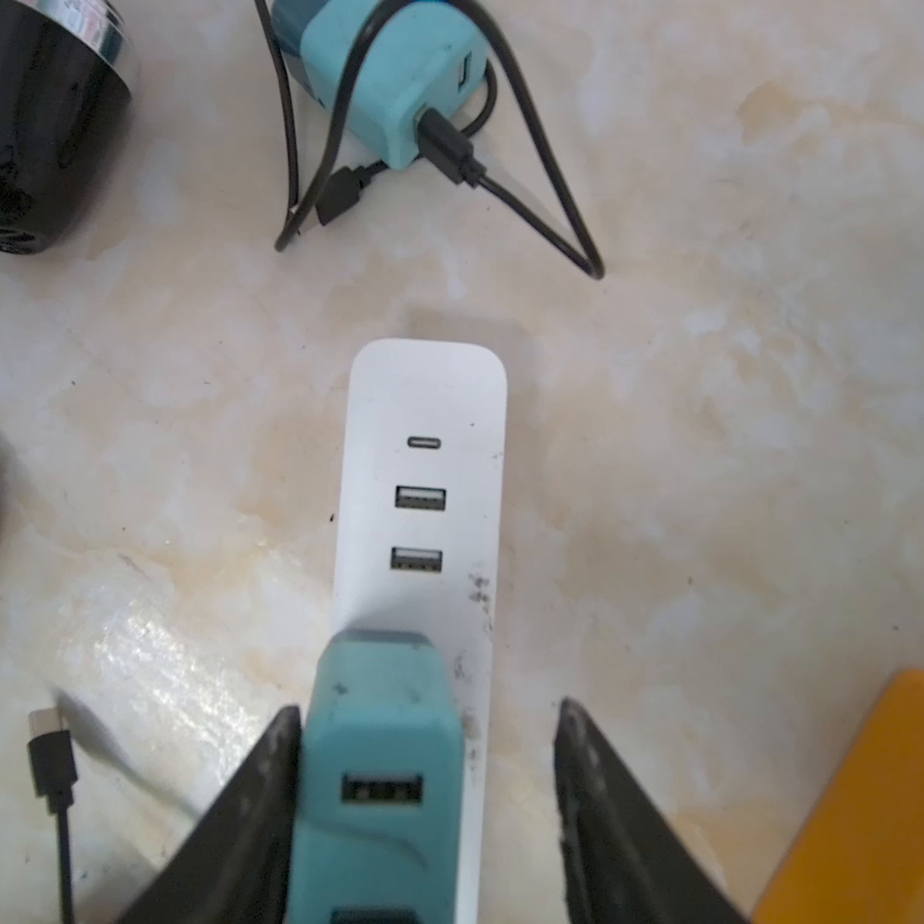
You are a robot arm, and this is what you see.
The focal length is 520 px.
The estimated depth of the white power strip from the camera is 5.1 inches.
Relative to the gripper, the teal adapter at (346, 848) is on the left.
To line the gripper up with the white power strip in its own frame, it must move 1.6 inches up.
